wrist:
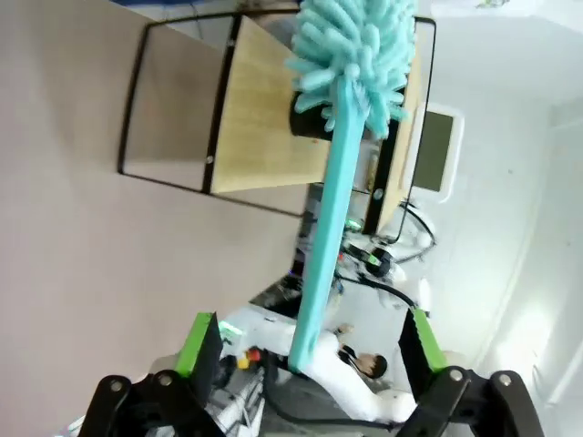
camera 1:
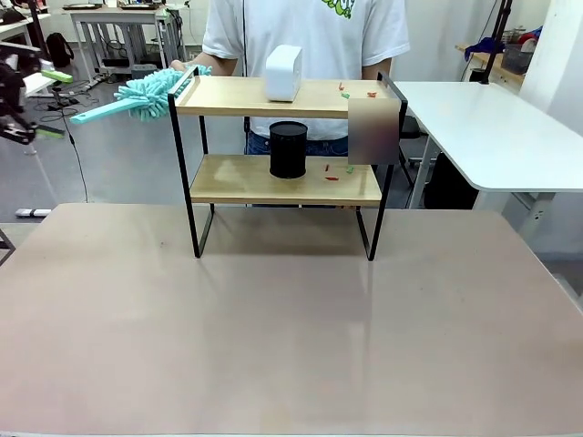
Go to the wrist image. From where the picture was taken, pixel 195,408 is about 0.088m away.
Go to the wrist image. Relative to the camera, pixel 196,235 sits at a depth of 0.613m.
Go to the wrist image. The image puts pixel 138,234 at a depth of 0.463m.
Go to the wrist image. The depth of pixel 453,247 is 3.208m.
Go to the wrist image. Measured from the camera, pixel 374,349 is 3.711m away.
